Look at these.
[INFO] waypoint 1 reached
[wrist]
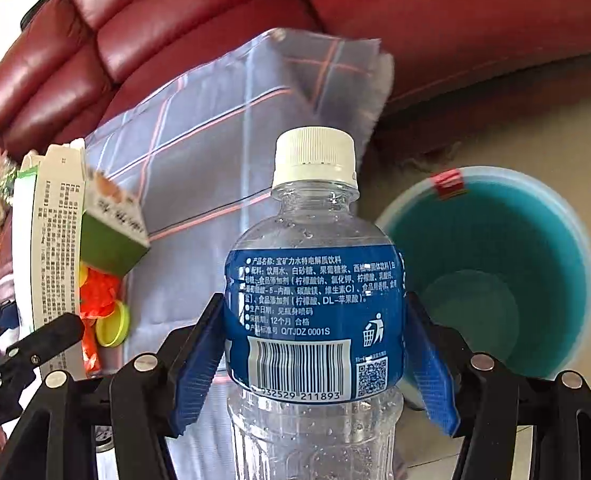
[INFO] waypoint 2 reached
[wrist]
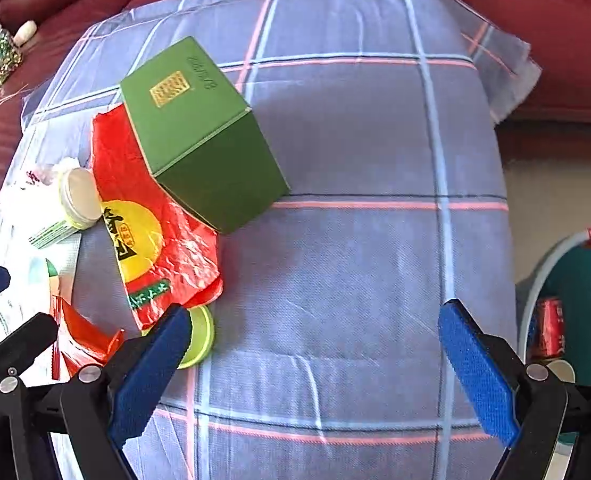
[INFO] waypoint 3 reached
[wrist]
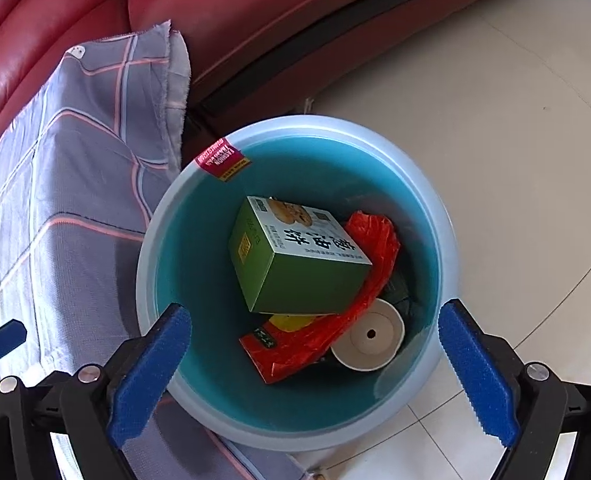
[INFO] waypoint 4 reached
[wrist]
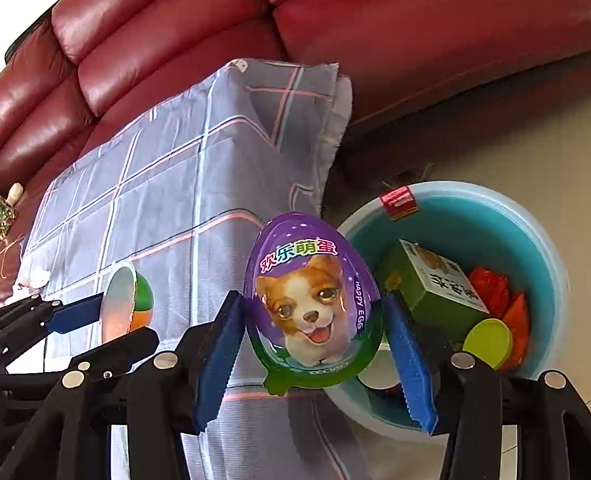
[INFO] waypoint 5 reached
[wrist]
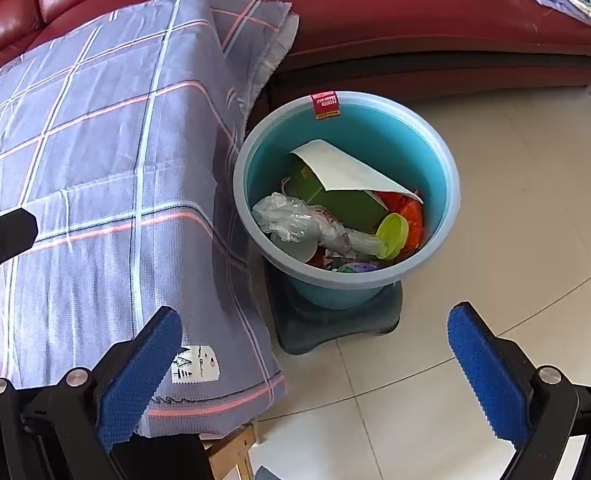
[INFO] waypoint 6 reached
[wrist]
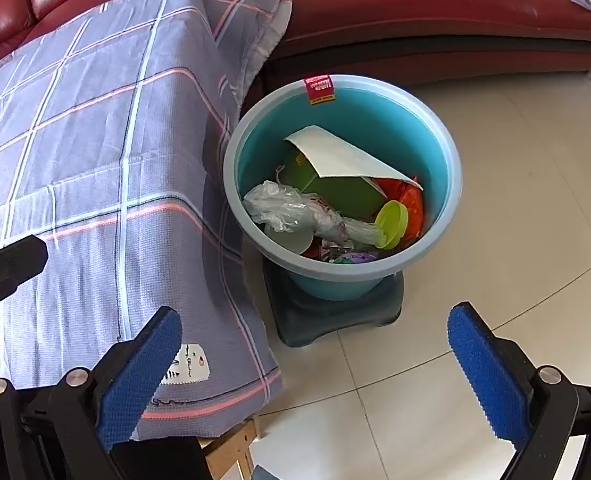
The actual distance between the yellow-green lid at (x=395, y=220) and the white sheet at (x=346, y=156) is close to 8.7 cm.
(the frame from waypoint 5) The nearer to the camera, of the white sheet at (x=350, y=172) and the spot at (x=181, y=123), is the spot at (x=181, y=123).
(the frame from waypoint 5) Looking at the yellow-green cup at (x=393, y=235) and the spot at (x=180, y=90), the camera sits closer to the spot at (x=180, y=90).
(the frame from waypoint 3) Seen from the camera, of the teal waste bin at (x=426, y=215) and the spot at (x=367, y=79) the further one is the spot at (x=367, y=79).
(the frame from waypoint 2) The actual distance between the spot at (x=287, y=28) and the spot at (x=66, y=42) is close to 59.3 cm.
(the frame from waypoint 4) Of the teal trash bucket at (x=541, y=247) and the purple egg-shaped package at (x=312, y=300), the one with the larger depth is the teal trash bucket.
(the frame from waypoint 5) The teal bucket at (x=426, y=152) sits 34.7 cm from the camera.
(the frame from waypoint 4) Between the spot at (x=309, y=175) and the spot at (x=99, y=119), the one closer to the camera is the spot at (x=309, y=175).
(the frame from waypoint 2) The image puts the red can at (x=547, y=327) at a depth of 35.2 cm.
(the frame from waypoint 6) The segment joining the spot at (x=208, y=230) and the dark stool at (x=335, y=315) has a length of 34.0 cm.
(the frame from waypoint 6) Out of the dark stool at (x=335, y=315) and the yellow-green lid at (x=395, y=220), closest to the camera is the yellow-green lid.
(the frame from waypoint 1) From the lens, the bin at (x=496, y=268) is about 41.8 cm away.
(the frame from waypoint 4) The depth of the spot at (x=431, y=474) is 47.9 cm.
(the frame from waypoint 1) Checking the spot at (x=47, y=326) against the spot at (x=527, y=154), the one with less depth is the spot at (x=47, y=326).
